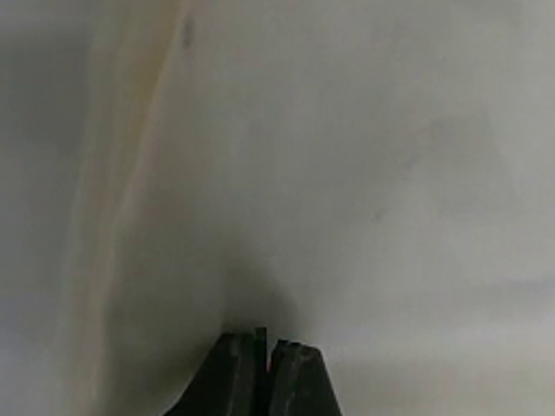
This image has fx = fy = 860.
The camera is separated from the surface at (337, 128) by 13.0 centimetres.
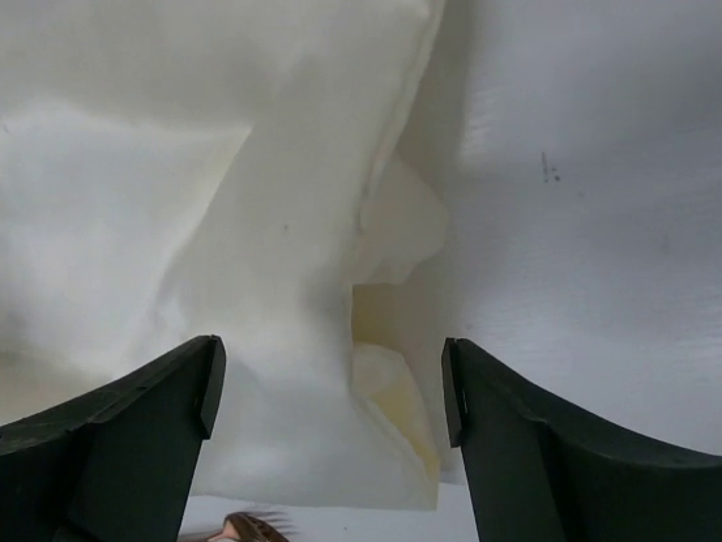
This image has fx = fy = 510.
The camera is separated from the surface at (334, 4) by 21.9 centimetres.
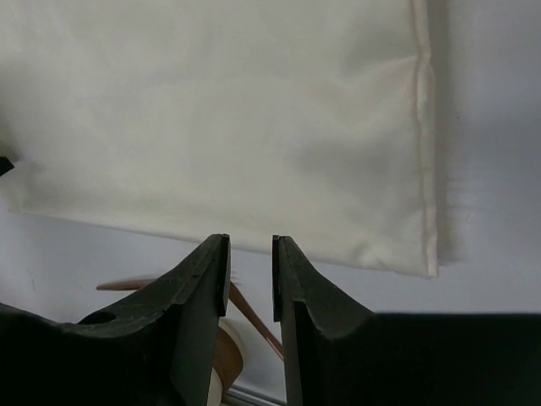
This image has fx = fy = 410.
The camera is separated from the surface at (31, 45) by 31.6 centimetres.
